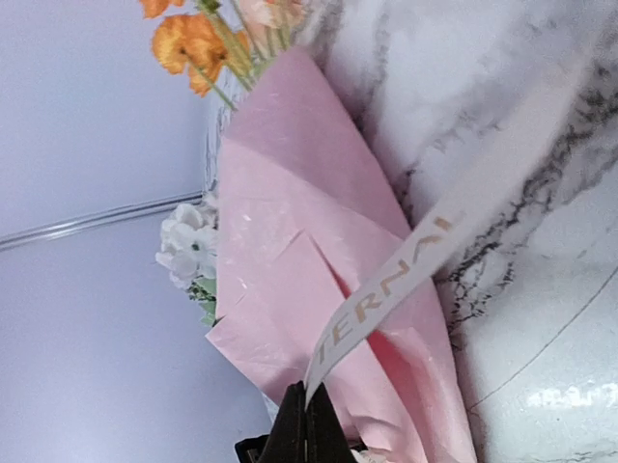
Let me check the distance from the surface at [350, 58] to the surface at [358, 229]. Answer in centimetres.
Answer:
Roughly 9.8 centimetres in a straight line.
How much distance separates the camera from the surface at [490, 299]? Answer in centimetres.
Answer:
About 11.7 centimetres.
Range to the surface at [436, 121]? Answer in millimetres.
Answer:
Around 124 millimetres.
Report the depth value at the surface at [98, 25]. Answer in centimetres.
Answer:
About 33.4 centimetres from the camera.
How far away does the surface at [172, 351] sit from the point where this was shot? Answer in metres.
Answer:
That's 0.746 metres.
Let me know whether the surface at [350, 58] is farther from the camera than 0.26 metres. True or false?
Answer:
False.
